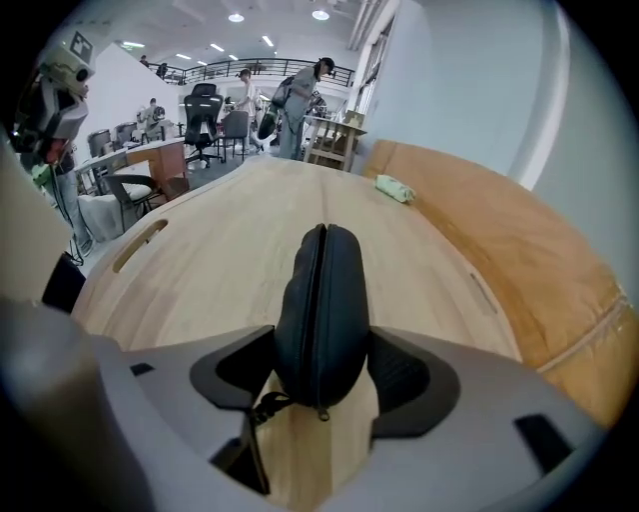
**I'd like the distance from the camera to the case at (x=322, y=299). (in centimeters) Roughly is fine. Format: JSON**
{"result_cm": 10}

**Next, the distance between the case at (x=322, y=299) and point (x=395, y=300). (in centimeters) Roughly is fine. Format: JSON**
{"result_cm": 13}

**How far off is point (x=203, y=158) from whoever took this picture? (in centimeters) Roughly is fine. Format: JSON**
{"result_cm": 166}

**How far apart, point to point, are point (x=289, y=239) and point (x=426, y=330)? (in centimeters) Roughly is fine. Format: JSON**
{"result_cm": 23}

